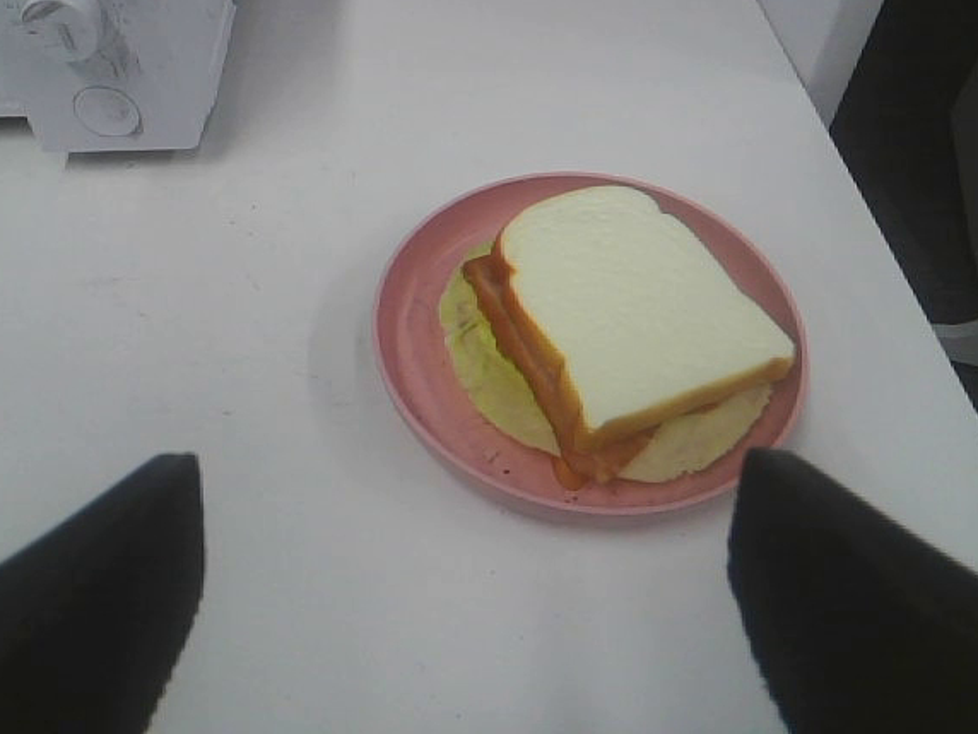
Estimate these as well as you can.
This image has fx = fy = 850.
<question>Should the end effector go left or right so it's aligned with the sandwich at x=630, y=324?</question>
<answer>right</answer>
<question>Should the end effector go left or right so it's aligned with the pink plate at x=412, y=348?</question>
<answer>left</answer>
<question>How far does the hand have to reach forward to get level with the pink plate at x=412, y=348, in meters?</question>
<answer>approximately 0.286 meters</answer>
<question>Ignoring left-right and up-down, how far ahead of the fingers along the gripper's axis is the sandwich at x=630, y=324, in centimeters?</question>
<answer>approximately 25.3 centimeters</answer>
